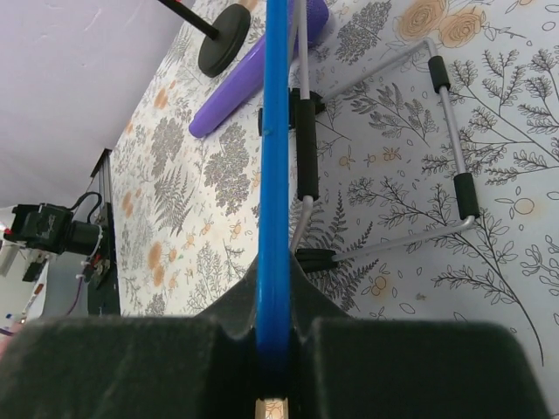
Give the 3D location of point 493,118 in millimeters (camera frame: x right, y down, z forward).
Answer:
(129, -57, 205)

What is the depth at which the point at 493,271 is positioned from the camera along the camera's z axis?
18.2 cm

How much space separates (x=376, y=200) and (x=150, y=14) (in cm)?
72.7

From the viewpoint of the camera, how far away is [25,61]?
703 mm

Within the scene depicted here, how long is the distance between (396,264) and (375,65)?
17.0cm

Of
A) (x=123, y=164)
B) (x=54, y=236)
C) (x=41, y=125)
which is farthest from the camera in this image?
(x=41, y=125)

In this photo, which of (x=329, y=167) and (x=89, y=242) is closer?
(x=329, y=167)

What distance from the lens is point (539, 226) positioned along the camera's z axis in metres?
0.17

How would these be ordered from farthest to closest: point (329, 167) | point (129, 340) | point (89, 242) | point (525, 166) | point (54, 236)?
point (89, 242)
point (54, 236)
point (329, 167)
point (525, 166)
point (129, 340)

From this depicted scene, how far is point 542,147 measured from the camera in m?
0.18

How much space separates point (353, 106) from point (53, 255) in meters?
1.04

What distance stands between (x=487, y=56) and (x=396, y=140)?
7.5 centimetres

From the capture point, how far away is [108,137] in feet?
2.82

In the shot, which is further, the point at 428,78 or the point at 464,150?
the point at 428,78

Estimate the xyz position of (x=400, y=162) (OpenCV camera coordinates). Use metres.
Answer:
(0.086, -0.036, 0.243)

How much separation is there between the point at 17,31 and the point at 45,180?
0.35 meters

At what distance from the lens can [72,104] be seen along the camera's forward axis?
0.78 metres

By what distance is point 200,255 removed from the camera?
40.1 cm

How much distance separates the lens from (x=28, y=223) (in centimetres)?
57.6

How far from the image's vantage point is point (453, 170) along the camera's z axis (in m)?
0.21

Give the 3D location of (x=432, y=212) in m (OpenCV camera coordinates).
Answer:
(0.096, -0.001, 0.215)

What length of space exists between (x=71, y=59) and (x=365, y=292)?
0.81m
